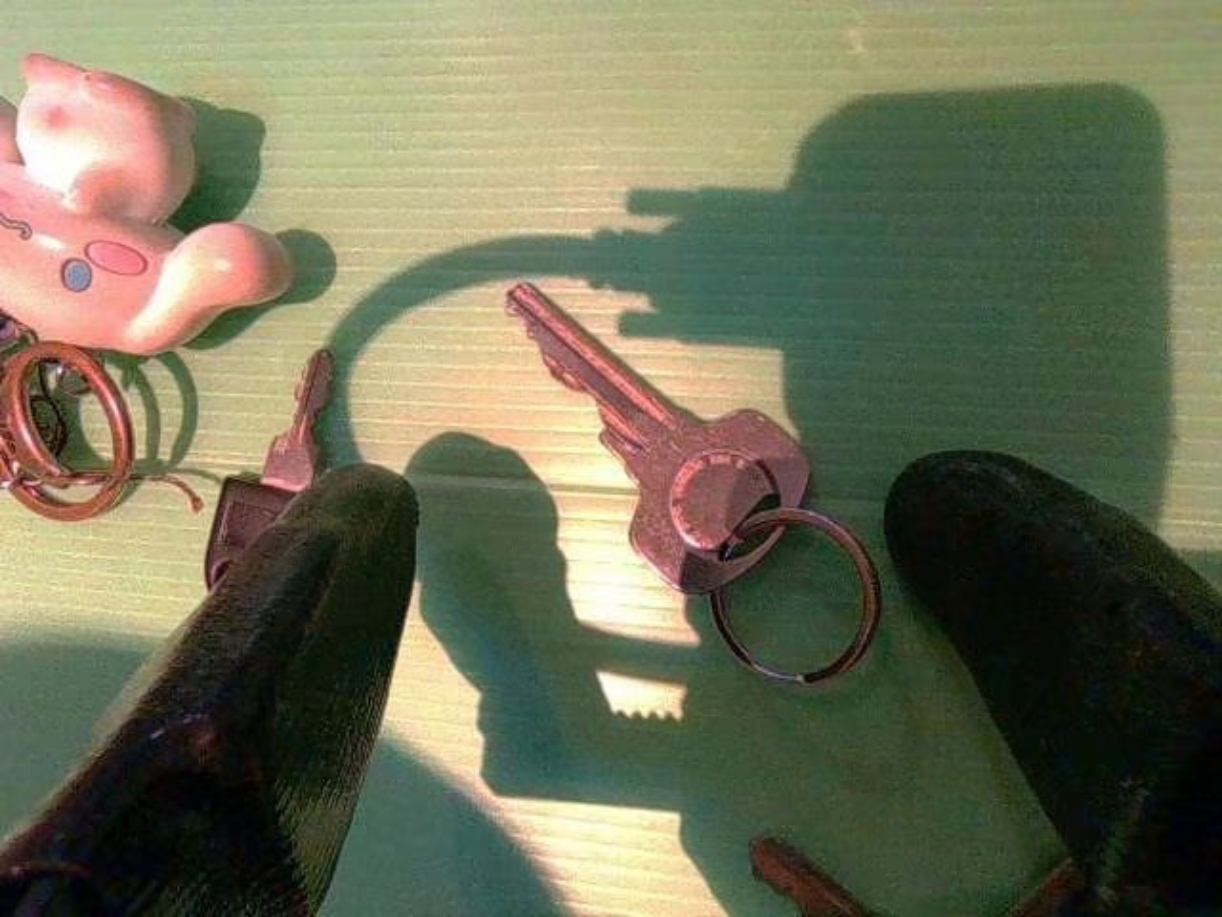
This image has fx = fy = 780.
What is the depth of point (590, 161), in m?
0.117
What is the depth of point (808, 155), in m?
0.112
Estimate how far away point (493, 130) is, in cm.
11.9
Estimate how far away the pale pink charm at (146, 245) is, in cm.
11.4
